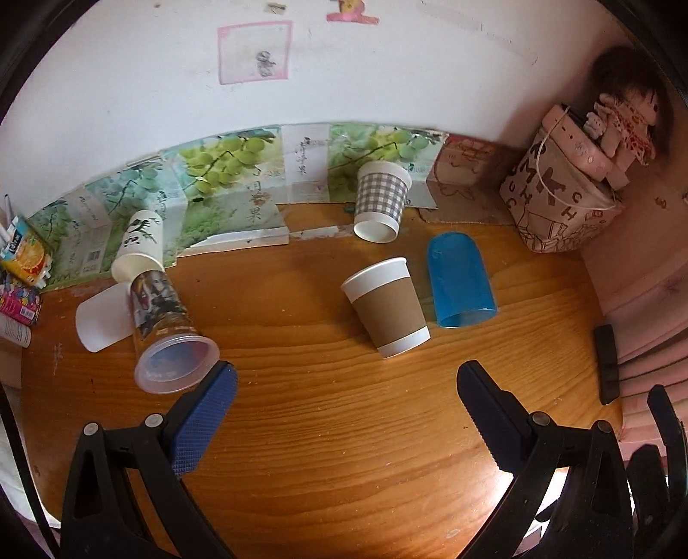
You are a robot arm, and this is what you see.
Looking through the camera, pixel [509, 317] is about 30.6 cm away.
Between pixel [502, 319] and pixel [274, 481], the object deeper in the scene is pixel [502, 319].
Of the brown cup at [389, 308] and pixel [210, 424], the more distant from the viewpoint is the brown cup at [389, 308].
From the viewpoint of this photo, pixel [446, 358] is 27.7 cm away.
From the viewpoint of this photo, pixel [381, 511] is 20.0 cm away.
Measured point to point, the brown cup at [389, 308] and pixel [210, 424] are 18.2 cm apart.
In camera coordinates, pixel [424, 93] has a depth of 23.9 cm.
